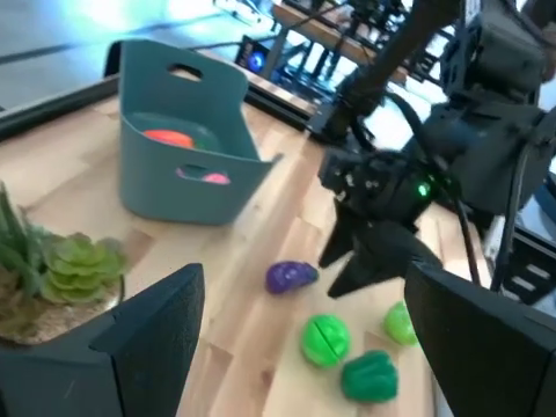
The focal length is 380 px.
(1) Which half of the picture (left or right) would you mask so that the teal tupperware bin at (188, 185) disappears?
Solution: left
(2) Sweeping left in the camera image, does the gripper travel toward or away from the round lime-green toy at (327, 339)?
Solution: away from
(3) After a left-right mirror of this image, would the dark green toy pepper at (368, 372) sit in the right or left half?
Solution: left
